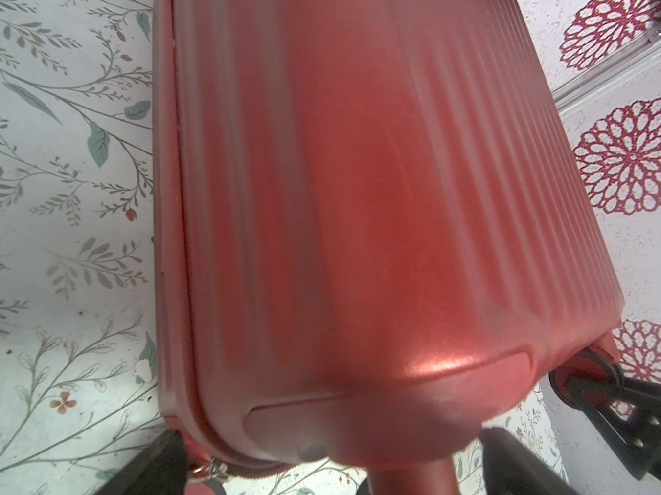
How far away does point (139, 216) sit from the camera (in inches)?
10.89

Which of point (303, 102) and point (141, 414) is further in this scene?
point (141, 414)

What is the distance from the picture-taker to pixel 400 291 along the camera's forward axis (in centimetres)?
7.9

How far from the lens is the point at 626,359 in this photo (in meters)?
0.590

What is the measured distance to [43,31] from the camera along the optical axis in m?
0.285

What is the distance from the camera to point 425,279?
0.265 feet

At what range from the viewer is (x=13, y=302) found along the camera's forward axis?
21.2 cm

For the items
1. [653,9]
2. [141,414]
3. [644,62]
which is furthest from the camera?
[644,62]

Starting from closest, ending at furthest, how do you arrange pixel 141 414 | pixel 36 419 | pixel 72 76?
pixel 36 419 < pixel 141 414 < pixel 72 76

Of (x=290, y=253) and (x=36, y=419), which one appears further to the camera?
(x=36, y=419)

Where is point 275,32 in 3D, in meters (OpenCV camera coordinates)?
(-0.016, -0.059, 0.099)

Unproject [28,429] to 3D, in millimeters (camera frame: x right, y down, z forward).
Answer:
(-176, 100, 195)

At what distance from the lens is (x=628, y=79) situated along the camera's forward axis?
2.053 ft

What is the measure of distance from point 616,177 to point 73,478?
87.5 cm

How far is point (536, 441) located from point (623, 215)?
43.4cm

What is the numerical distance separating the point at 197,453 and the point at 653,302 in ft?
2.507

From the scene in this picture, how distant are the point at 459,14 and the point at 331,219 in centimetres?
11.9

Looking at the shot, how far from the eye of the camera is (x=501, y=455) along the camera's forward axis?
81mm

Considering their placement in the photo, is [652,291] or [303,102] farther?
[652,291]

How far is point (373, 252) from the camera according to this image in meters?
0.082

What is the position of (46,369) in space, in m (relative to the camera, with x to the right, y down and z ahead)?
(-0.177, 0.072, 0.210)

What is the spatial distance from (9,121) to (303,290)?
29.3 cm

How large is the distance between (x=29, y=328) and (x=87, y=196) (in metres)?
0.096
